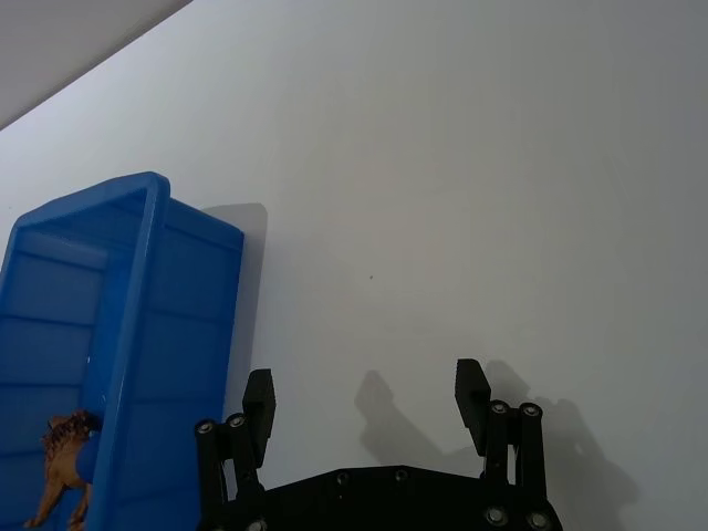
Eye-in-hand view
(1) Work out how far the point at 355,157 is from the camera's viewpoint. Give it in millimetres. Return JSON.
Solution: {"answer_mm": 269}
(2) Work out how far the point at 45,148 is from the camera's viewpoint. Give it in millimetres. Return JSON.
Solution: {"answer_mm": 514}
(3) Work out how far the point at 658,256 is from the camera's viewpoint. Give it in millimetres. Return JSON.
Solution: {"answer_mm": 170}
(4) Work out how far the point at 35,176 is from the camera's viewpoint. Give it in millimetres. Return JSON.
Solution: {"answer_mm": 516}
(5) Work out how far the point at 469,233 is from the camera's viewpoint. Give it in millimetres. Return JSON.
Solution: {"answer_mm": 216}
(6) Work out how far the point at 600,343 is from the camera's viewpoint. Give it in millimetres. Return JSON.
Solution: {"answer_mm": 175}
